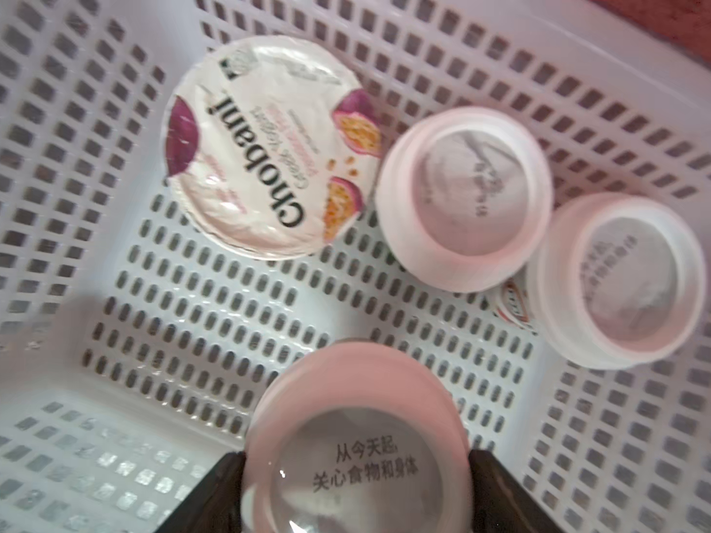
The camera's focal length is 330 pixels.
**Question:** Horizontally speaking, does the basket at 94,343 need to move left or right to be in the middle of the image?
**Answer:** Right.

**Question:** Should the Chobani cup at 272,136 go down or up in the frame in order to reach the basket at 94,343?
**Answer:** Down.

**Question:** Is the Chobani cup too wide relative to a 2 inches gripper opening? Return a boolean.
**Answer:** True

**Question:** If the basket at 94,343 stays put, which way does the Chobani cup go to reach it, right or left?
**Answer:** Left.

